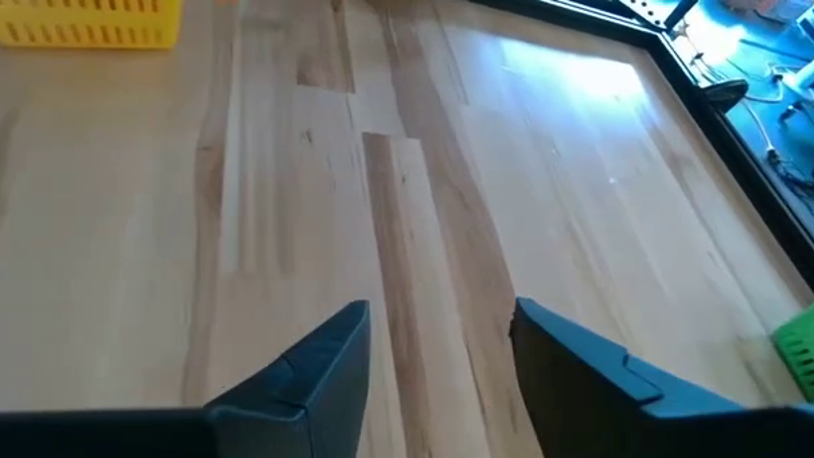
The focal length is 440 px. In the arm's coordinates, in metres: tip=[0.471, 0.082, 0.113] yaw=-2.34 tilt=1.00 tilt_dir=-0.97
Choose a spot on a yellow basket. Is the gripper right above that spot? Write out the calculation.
Yellow basket: pixel (84, 24)
Where the gripper would land: (351, 424)
Error right in the image ~ -0.178 m
Error up in the image ~ 0.195 m
Image right, in the arm's axes = (cos(yaw), sin(yaw)) = (cos(-2.34), sin(-2.34)) = (-0.696, -0.718)
Image up, in the arm's axes = (-sin(yaw), cos(yaw)) = (0.718, -0.696)
Move = error right * image right + error up * image up = -0.178 * (-0.696, -0.718) + 0.195 * (0.718, -0.696) = (0.264, -0.008) m
Target = tip + move = (0.471, 0.082) + (0.264, -0.008) = (0.735, 0.074) m
Distance to move = sqrt(0.264**2 + (-0.008)**2) = 0.264 m
Lined up (within 0.02 m)? 0.264 >= 0.02, so no
